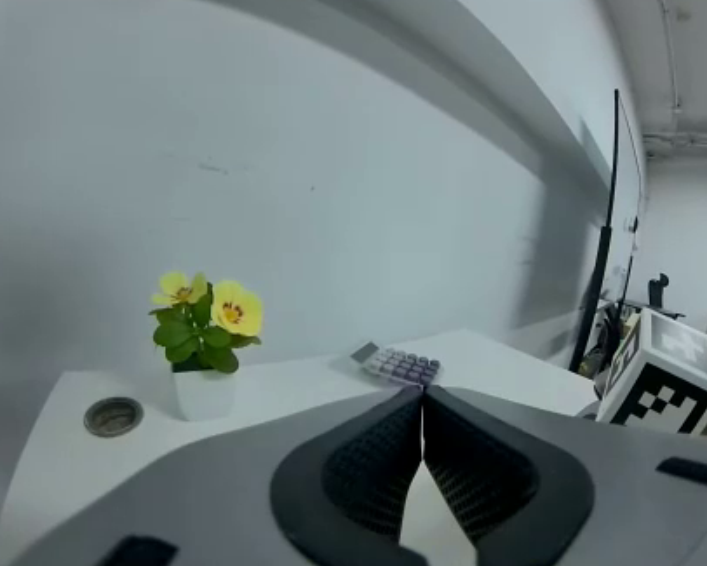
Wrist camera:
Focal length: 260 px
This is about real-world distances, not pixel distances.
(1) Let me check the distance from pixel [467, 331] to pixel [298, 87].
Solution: 66.3 cm
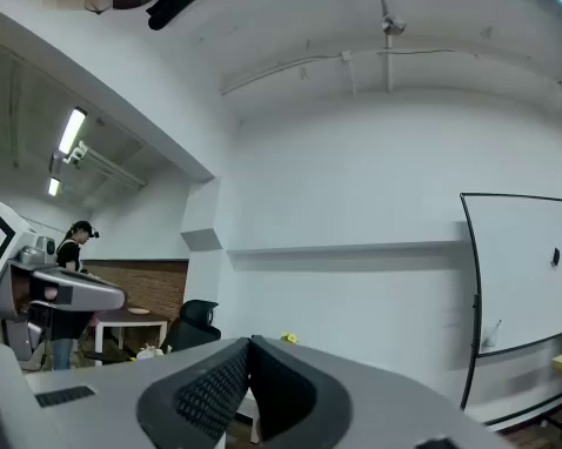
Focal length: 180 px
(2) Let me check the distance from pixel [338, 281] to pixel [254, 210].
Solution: 86.2 cm
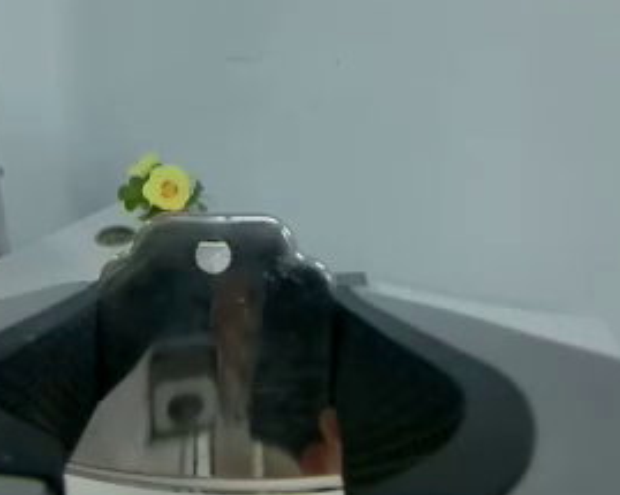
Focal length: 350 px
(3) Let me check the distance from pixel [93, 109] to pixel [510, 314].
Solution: 90.6 cm
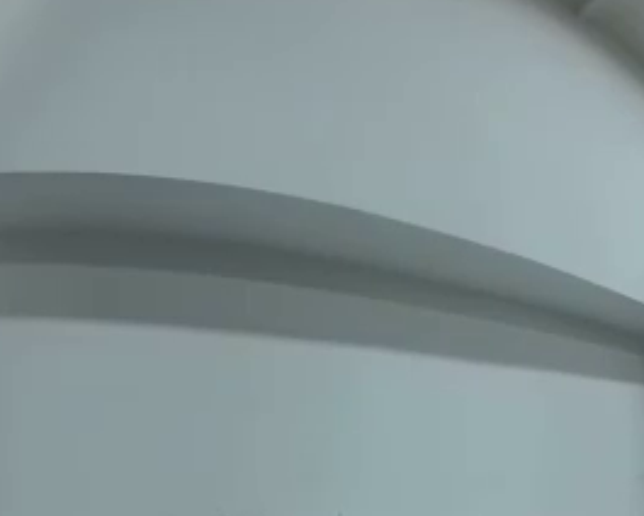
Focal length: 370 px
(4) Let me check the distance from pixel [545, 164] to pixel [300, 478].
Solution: 82.1 cm
